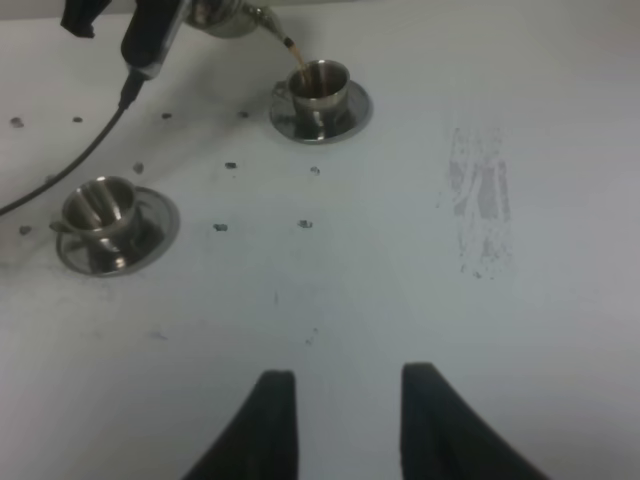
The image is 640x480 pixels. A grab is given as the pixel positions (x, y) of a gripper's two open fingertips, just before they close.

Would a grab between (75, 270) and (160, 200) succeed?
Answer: Yes

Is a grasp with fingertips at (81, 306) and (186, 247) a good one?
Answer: No

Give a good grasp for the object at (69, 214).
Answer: [[59, 258], [161, 209]]

